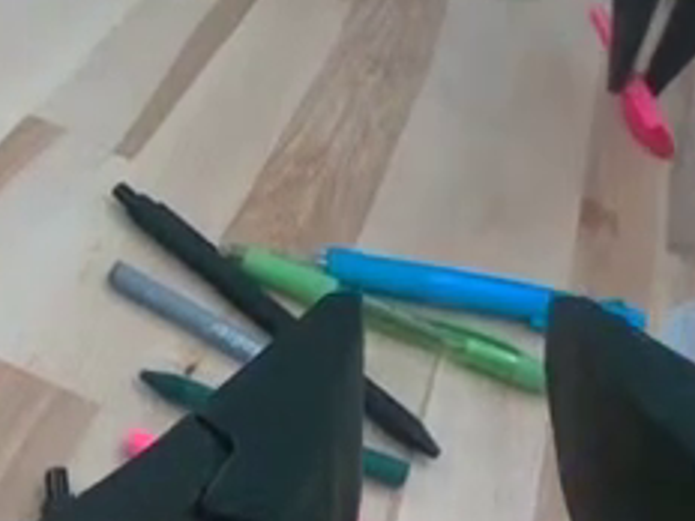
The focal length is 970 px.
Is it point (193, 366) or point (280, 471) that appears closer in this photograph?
point (280, 471)

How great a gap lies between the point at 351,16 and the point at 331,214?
145 mm

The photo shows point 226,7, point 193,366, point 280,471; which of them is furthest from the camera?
point 226,7

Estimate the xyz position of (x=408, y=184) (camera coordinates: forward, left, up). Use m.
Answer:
(0.412, -0.026, 0.033)

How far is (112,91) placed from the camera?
0.391 metres

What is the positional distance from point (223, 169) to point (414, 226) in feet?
0.264

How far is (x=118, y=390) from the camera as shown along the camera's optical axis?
30.5 cm

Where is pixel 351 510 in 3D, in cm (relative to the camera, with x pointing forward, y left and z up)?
(9.5, -0.1, -2.3)

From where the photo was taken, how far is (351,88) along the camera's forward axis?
17.52 inches

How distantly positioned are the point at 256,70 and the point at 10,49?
0.104m

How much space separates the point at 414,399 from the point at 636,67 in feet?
0.719

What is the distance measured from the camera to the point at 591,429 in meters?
0.092

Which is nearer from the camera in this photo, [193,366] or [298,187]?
[193,366]

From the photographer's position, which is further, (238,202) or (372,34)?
(372,34)

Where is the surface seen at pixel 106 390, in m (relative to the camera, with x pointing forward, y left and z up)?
(0.304, 0.073, -0.039)

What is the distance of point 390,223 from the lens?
0.393 m

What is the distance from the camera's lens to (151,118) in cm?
38.8

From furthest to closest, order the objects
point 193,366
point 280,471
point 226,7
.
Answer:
point 226,7 > point 193,366 > point 280,471

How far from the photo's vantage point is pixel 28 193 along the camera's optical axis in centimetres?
34.4

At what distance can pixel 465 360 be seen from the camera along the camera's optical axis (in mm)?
354

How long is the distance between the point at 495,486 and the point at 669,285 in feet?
0.488

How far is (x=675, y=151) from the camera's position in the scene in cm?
49.9

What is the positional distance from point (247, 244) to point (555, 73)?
0.231m
